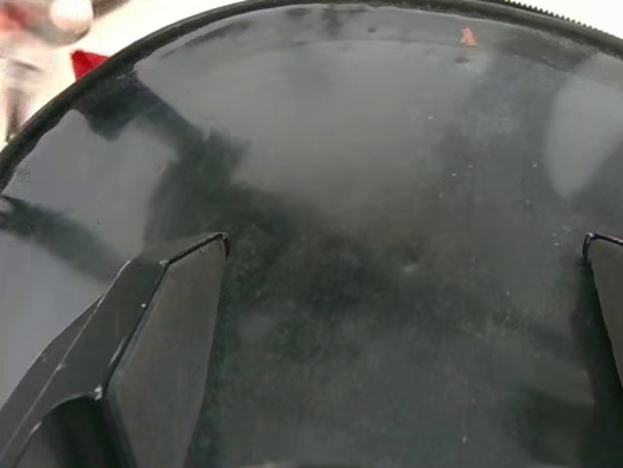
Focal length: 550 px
### Based on this photo, what's the distance between the spot at pixel (x=421, y=85) and the spot at pixel (x=129, y=125)? Use mm. Format: JSON
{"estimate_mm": 72}

### From the spot at pixel (x=480, y=93), how far is the spot at pixel (x=411, y=31)? Use mm. Format: JSON
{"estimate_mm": 28}

### How far does the spot at pixel (x=411, y=31) lie from the point of view of this shot? Use mm. Format: JSON
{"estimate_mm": 143}

